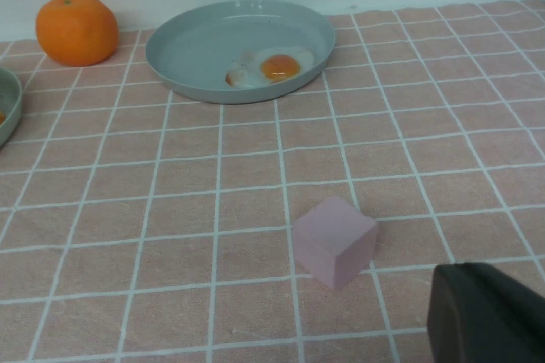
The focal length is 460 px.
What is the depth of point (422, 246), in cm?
28.8
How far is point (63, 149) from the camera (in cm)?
37.9
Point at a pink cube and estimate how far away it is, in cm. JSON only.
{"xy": [333, 240], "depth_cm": 25.0}
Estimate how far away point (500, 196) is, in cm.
31.4
